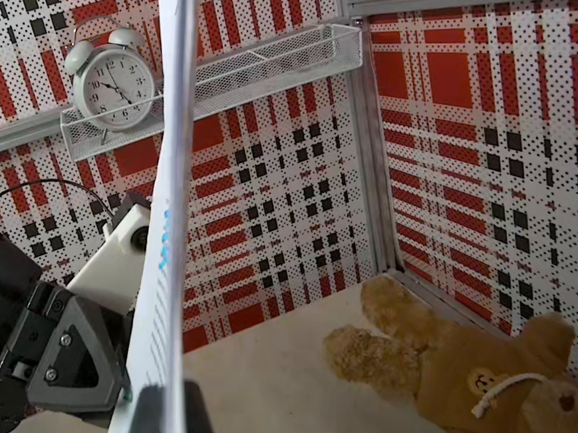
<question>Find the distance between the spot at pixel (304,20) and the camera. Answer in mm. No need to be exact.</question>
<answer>751</answer>
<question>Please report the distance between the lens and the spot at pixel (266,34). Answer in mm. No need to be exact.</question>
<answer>728</answer>
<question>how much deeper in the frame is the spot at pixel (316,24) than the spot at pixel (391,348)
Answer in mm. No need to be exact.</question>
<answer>144</answer>
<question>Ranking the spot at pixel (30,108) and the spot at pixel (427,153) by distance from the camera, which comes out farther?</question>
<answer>spot at pixel (427,153)</answer>
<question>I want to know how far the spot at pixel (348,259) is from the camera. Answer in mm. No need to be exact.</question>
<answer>945</answer>
